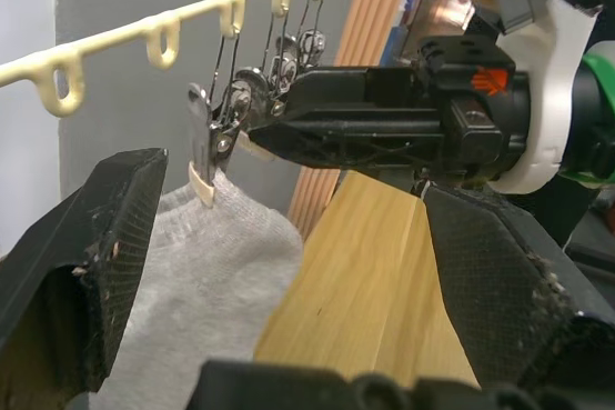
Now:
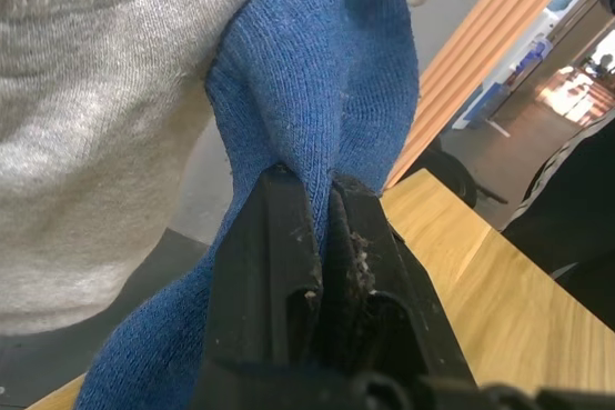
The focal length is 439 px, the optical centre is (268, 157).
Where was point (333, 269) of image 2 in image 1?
on the gripper
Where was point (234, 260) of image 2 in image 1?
on the gripper
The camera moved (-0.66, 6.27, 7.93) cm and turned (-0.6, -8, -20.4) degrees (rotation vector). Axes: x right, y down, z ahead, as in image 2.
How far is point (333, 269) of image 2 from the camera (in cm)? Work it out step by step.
Same point in image 1: it moves with the camera, so can't triangulate
Estimated depth ≈ 7.1 cm
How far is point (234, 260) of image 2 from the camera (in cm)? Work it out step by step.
Same point in image 1: it moves with the camera, so can't triangulate
Estimated depth ≈ 6.7 cm
